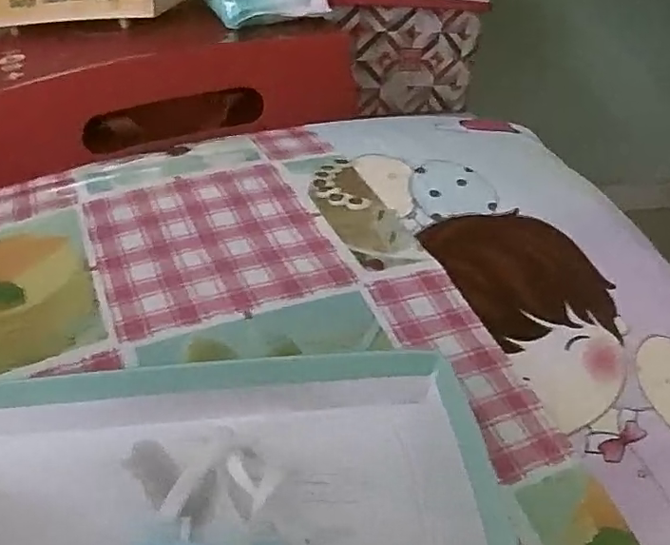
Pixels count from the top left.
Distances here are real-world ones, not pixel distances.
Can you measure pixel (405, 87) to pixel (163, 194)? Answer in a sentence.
Pixel (405, 87) and pixel (163, 194) are 0.366 m apart.
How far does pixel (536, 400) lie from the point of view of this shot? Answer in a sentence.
Seen from the camera, pixel (536, 400) lies at a depth of 0.247 m.
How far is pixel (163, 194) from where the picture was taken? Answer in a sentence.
The z-distance from the camera to pixel (163, 194) is 0.337 m.
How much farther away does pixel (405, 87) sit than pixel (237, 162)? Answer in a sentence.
Measured from the camera, pixel (405, 87) sits behind pixel (237, 162) by 0.244 m.
